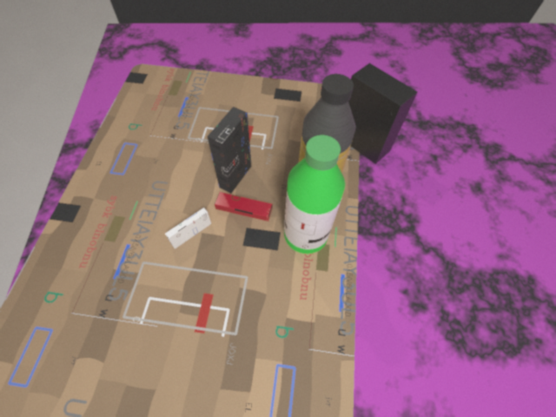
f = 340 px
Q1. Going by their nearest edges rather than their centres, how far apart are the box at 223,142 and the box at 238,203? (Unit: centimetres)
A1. 0.8 cm.

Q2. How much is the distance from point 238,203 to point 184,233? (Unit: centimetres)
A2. 7.9 cm.

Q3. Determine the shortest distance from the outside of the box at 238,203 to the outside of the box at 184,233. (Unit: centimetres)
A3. 1.9 cm.

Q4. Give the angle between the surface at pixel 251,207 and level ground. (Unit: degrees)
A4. 1 deg.

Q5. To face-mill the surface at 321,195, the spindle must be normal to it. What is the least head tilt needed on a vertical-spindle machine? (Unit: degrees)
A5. 65 deg.

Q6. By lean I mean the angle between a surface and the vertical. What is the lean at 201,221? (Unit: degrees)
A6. 1 deg.

